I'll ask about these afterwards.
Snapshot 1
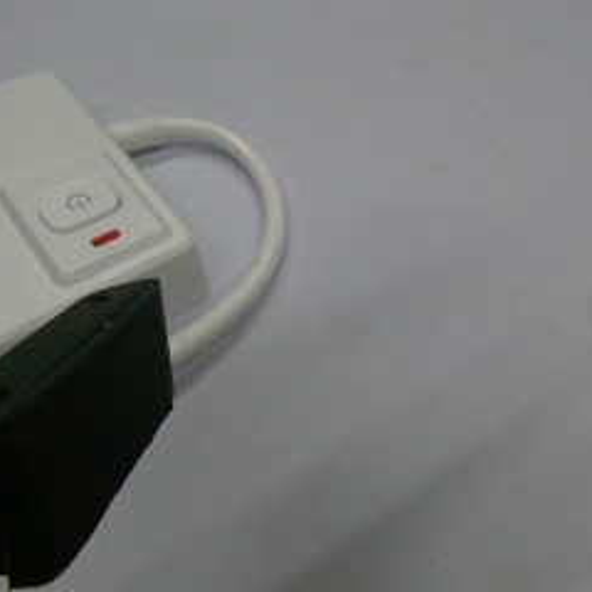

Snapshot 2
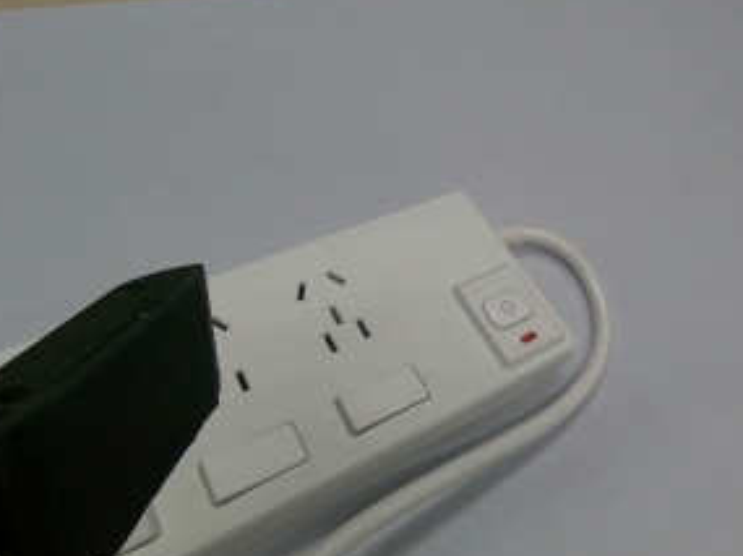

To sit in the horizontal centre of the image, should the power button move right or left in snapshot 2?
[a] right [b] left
[b] left
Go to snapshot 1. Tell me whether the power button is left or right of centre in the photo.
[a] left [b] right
[a] left
